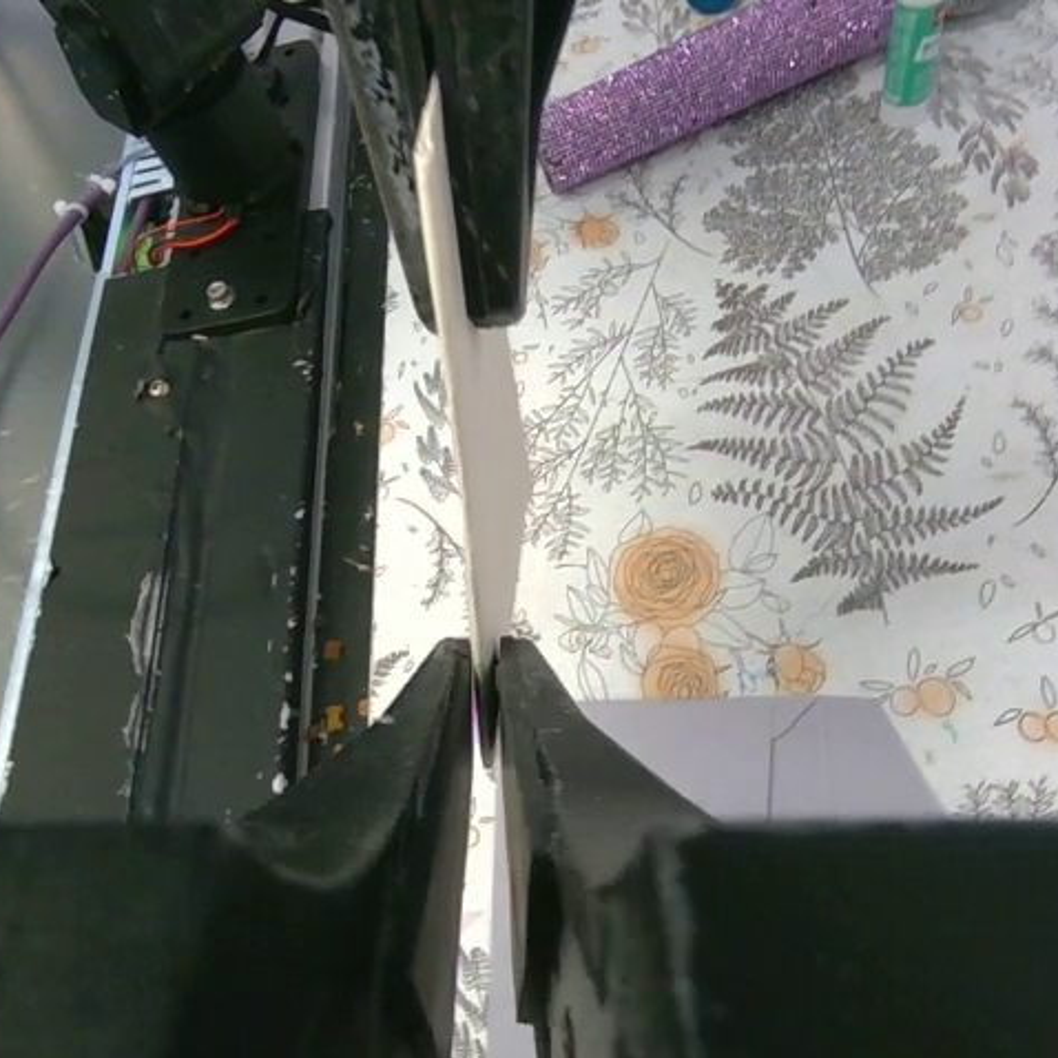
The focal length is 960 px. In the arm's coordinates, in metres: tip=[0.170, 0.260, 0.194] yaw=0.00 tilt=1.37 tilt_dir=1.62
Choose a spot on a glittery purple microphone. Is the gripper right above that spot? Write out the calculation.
Glittery purple microphone: at (658, 87)
Going straight down, the gripper lands at: (631, 863)
Gap right in the picture ≈ 0.040 m
Gap up in the picture ≈ 0.319 m
Picture right, in the arm's axes = (cos(yaw), sin(yaw)) = (cos(0.00), sin(0.00)) = (1.000, 0.000)
Picture up, in the arm's axes = (-sin(yaw), cos(yaw)) = (0.000, 1.000)
Move = gap right * picture right + gap up * picture up = 0.040 * (1.000, 0.000) + 0.319 * (0.000, 1.000) = (0.040, 0.319) m
Goal = tip + move = (0.170, 0.260) + (0.040, 0.319) = (0.210, 0.579) m
Distance to move = sqrt(0.040^2 + 0.319^2) = 0.321 m
Lined up (within 0.02 m)? 0.321 >= 0.02, so no
